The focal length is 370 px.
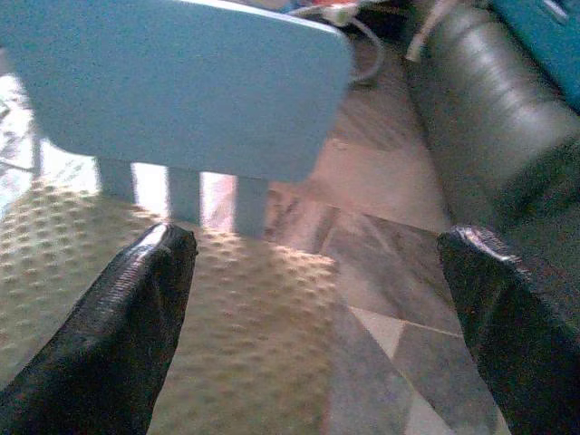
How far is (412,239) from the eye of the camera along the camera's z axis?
3.253ft

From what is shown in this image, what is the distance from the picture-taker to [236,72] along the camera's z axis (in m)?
0.38

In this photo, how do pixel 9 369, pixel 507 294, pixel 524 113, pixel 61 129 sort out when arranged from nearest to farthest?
pixel 507 294
pixel 9 369
pixel 61 129
pixel 524 113

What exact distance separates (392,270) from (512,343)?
885 mm

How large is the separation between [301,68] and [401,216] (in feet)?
2.46

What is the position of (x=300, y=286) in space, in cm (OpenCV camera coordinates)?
(1.1, 8.4, 41.9)

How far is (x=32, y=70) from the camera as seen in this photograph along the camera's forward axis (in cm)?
37.8

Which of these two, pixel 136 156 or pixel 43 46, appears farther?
pixel 136 156

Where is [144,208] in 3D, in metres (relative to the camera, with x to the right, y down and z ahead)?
(-0.188, -0.006, 0.470)

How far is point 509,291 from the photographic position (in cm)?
7.2

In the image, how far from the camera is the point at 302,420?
1.070 feet

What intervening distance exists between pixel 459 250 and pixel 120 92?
0.40 m

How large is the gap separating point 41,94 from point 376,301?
749 millimetres

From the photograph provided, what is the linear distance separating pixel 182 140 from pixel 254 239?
0.489 ft

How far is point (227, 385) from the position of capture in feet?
1.09

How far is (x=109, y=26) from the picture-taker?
1.161 feet

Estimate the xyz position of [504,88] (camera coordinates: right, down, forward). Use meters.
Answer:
(0.473, -0.277, 0.812)

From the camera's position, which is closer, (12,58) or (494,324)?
(494,324)

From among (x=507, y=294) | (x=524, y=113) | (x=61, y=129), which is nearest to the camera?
(x=507, y=294)

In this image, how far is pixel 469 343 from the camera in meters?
0.09

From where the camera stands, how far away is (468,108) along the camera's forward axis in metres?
0.89

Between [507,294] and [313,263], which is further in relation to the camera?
[313,263]

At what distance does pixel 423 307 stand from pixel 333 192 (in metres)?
0.39
